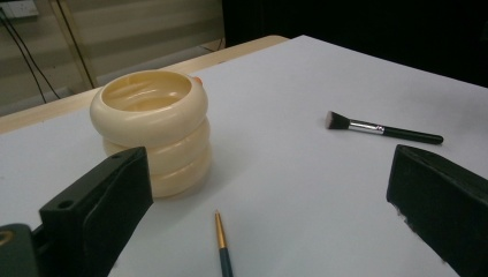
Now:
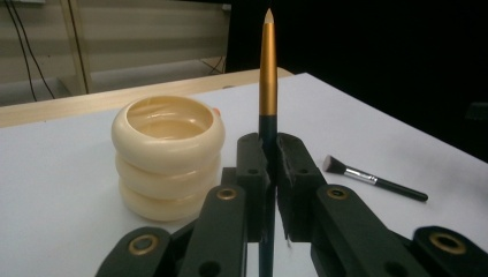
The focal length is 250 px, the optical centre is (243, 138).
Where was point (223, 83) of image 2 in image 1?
[218, 60]
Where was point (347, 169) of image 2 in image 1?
[351, 122]
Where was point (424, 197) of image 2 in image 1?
[438, 140]
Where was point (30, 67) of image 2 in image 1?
[39, 81]
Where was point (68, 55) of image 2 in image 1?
[72, 63]
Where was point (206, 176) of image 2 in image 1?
[194, 145]
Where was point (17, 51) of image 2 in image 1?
[24, 67]
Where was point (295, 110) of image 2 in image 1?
[293, 73]
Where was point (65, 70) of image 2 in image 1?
[71, 79]
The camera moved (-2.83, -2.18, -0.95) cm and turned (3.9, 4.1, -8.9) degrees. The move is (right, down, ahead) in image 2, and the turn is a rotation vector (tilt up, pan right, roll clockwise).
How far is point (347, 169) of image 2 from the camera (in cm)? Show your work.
In image 1: (351, 122)
Lens distortion: small
With the camera's turn undone = (351, 122) rotated by (-3.9, -4.1, 8.9) degrees = (330, 154)
Shift in x = 330 - 347 = -17 px
Pixels from centre = 330 - 243 = 87 px
Depth = (focal length * move right - pixels from centre * move ahead) / shift = (250 * (-2.83) - 87 * (-0.95)) / (-17) = (-707.5 - (-82.65)) / (-17) = -624.85 / (-17) = 36.8 cm
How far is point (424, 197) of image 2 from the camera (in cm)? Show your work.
In image 1: (438, 140)
Lens distortion: small
With the camera's turn undone = (438, 140) rotated by (-3.9, -4.1, 8.9) degrees = (408, 184)
Shift in x = 408 - 424 = -16 px
Pixels from centre = 408 - 243 = 165 px
Depth = (focal length * move right - pixels from centre * move ahead) / shift = (250 * (-2.83) - 165 * (-0.95)) / (-16) = (-707.5 - (-156.75)) / (-16) = -550.75 / (-16) = 34.4 cm
